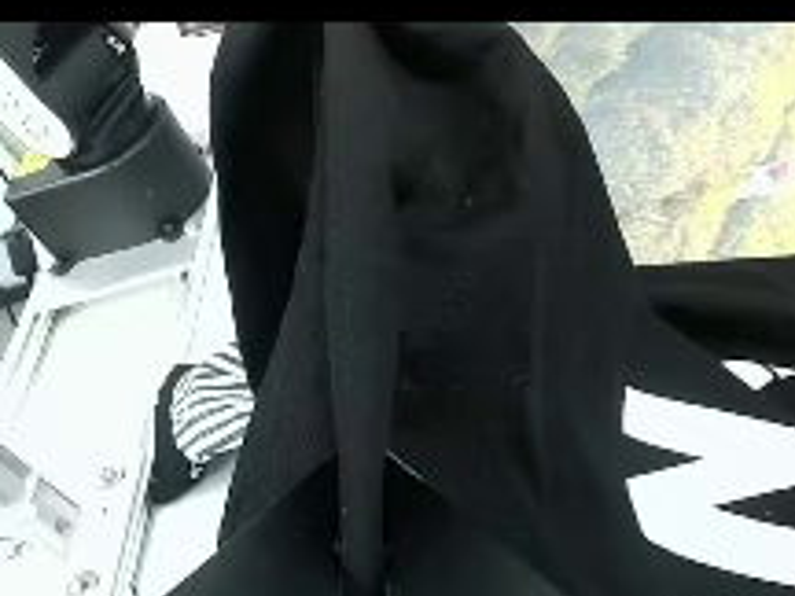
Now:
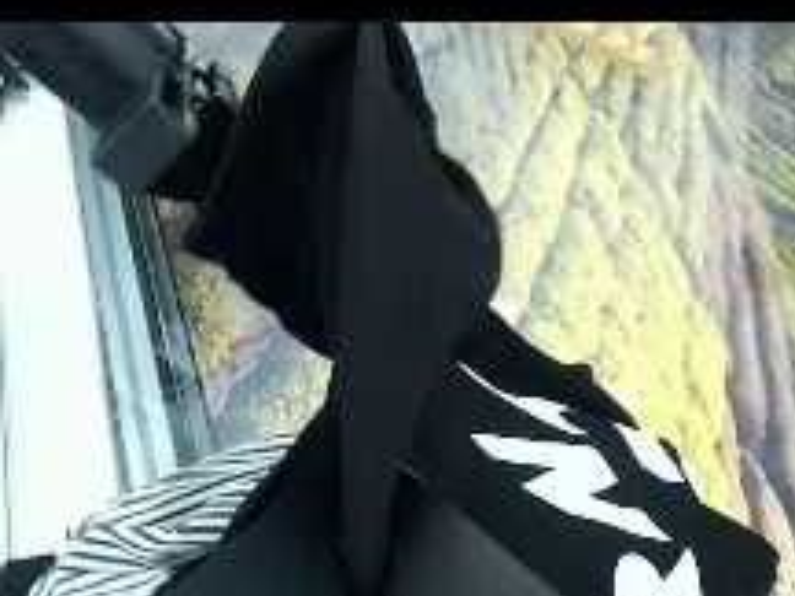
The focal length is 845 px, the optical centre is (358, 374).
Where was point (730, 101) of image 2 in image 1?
out of view
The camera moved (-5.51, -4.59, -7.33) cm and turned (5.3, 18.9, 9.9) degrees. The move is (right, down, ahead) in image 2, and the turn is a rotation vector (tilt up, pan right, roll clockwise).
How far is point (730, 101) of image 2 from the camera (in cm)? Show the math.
Match in image 1: out of view, so can't triangulate
Estimated depth ≈ 68.7 cm
